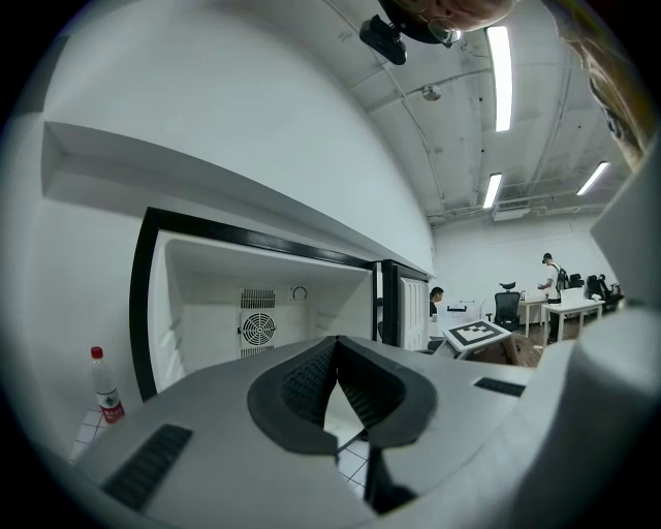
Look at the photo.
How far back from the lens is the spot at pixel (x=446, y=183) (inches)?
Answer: around 99.2 inches
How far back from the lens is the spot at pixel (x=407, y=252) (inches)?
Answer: around 61.6 inches
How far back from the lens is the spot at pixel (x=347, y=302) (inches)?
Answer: around 15.0 inches
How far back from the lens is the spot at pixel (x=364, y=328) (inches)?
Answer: around 13.4 inches
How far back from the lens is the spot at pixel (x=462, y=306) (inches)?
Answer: around 41.6 inches
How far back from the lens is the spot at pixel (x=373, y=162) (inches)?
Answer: around 45.1 inches
